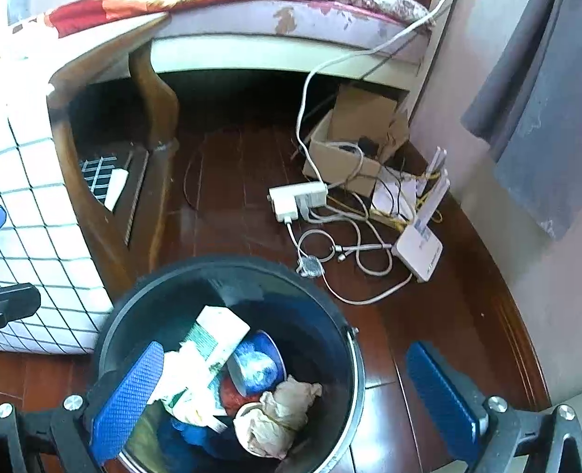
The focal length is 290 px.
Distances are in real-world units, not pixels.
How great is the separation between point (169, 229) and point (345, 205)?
1.401 ft

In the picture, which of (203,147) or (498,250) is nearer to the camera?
(498,250)

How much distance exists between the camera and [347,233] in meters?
0.665

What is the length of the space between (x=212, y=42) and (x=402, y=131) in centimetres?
54.3

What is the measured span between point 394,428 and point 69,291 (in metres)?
0.519

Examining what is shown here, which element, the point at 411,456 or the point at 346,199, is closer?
the point at 411,456

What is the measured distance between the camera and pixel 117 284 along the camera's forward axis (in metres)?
0.280

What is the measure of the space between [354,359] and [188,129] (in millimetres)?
900

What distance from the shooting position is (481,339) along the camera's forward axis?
20.70 inches

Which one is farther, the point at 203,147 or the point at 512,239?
the point at 203,147

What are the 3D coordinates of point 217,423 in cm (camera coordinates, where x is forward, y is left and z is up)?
(30.7, 9.4, -23.8)

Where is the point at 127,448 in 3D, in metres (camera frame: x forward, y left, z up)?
(0.153, 0.129, -0.163)

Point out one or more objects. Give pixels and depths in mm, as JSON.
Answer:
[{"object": "bin", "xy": [230, 384], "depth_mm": 341}, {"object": "floor", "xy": [418, 309], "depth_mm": 561}, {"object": "green-and-white carton", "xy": [216, 337], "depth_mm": 277}, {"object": "blue cup", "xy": [256, 365], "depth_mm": 311}, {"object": "brown paper wad", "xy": [277, 418], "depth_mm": 271}, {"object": "small lug", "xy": [353, 330], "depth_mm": 244}]

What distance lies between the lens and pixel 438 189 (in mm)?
630

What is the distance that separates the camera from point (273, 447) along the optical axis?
0.253 m

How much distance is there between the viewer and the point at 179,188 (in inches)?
27.26

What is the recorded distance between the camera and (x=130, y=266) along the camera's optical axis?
1.204 feet

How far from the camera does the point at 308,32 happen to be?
0.604 meters
